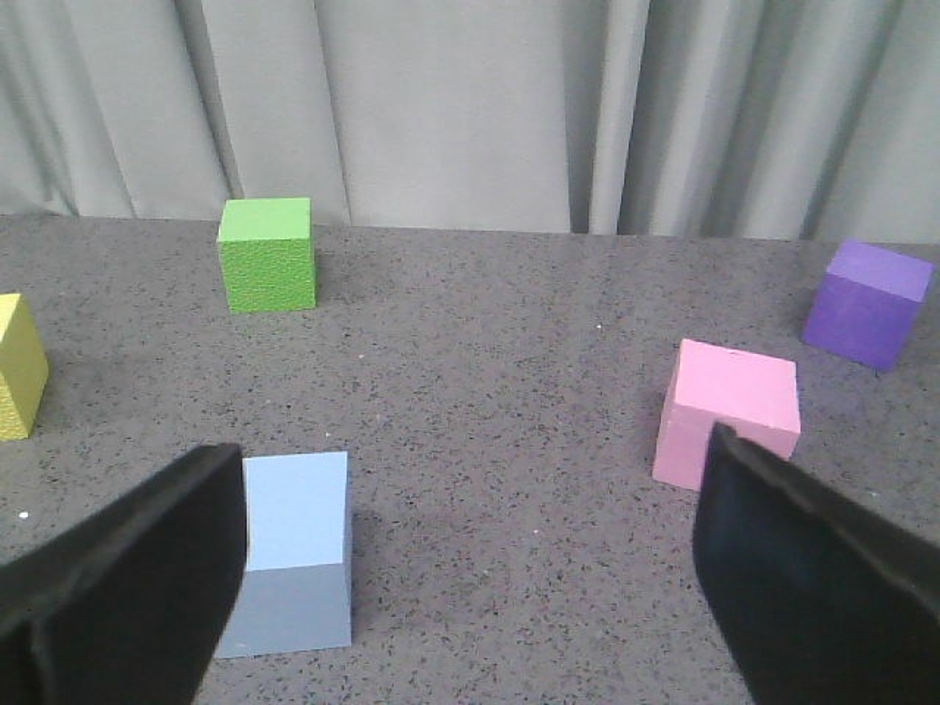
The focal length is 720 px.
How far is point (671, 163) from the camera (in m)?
0.628
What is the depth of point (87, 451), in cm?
41.1
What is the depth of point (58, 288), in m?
0.540
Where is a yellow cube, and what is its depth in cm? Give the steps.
Location: (18, 363)
Opposite edges: (24, 301), (24, 438)
Size in the image = 438 - 301 = 137 px
Physical size: about 8.1 cm
Distance = focal length * physical size / size in the image = 720 * 8.1 / 137 = 42.6 cm
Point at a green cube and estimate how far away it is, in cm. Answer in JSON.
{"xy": [268, 253], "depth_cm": 49.8}
